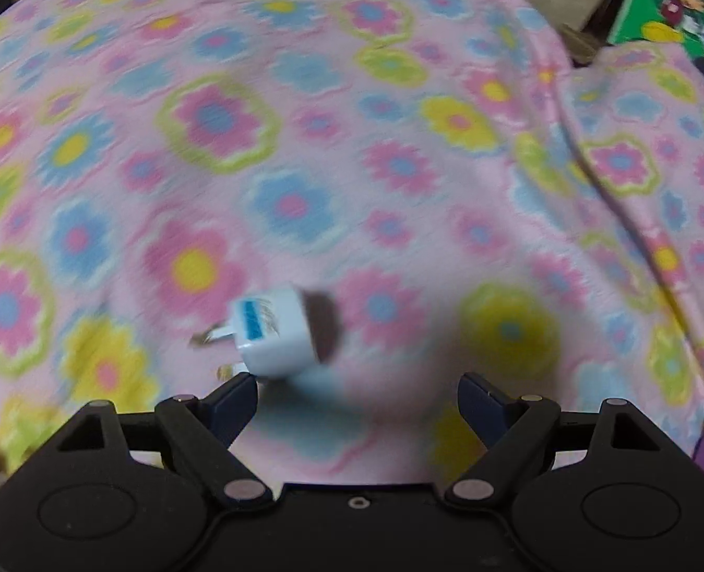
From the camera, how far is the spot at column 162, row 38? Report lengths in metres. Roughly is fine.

0.23 m

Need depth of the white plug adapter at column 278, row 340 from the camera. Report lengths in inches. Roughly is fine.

6 in

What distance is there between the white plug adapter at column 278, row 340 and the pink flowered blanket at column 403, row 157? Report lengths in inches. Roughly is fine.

5 in

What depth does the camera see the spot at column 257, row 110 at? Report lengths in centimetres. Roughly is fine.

22 cm

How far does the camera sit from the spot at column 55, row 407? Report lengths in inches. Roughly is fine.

6 in

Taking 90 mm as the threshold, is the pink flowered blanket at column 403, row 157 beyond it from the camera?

yes

